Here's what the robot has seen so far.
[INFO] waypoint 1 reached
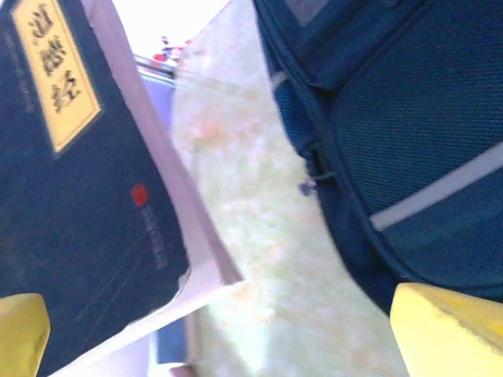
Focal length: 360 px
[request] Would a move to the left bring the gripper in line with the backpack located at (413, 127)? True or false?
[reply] false
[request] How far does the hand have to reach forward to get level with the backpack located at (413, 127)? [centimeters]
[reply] about 12.7 cm
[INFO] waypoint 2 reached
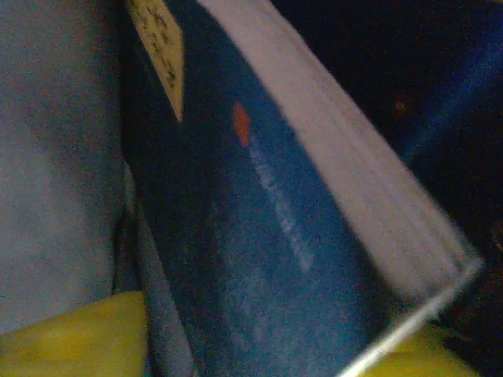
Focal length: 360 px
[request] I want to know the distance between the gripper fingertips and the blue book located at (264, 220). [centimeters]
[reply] about 3.5 cm
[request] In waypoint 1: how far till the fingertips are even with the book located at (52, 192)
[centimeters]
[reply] about 6.0 cm
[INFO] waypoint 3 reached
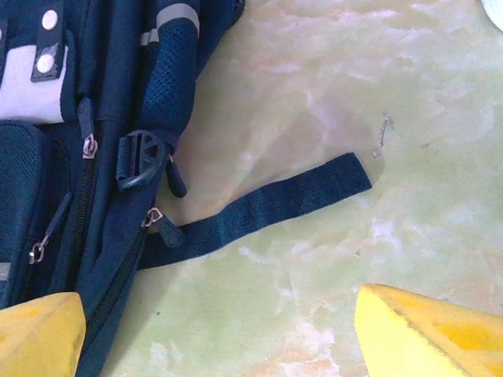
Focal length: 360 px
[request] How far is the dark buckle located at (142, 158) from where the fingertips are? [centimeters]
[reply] about 12.5 cm
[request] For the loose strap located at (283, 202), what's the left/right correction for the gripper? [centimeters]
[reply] 4.2 cm to the right
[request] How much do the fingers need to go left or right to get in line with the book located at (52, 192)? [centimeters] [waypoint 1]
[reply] 6.7 cm to the left
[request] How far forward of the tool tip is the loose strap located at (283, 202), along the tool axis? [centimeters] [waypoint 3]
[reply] about 12.1 cm
